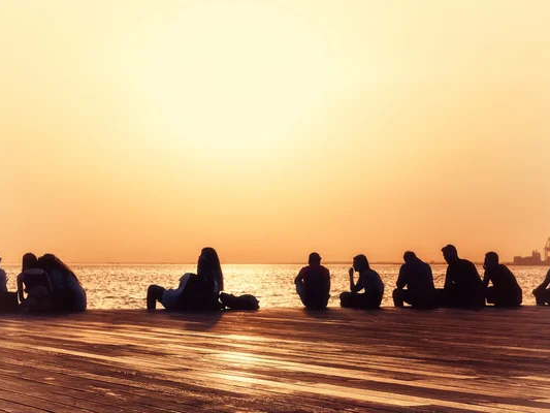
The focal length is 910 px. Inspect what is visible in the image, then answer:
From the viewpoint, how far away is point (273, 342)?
10078 mm

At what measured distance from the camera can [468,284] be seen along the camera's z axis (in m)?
17.9

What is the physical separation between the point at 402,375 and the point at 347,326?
5.54 meters

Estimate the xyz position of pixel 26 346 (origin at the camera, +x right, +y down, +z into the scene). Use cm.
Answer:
(-264, 148, 968)

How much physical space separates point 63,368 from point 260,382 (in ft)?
6.29

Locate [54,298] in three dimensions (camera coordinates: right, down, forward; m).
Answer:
(-4.12, 1.72, 17.01)

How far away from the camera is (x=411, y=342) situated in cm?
1008

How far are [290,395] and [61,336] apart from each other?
588cm

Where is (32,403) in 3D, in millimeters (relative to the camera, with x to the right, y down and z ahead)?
(-1506, 1221, 5661)

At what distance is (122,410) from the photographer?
17.6 feet

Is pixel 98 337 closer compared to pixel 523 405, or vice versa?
pixel 523 405

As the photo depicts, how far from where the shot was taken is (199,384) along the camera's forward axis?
21.2ft

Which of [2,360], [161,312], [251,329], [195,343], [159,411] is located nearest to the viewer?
[159,411]

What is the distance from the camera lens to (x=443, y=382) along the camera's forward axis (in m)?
6.63

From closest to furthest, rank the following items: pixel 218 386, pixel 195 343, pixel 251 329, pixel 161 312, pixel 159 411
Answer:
pixel 159 411
pixel 218 386
pixel 195 343
pixel 251 329
pixel 161 312

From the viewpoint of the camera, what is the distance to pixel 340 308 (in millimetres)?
18190

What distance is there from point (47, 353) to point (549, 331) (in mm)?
6318

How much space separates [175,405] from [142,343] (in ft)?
14.9

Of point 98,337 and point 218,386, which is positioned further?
point 98,337

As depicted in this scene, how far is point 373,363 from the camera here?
7849 millimetres

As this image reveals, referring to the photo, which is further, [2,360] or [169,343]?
[169,343]

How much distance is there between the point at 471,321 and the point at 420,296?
4.13m

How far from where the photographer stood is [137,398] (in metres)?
5.85
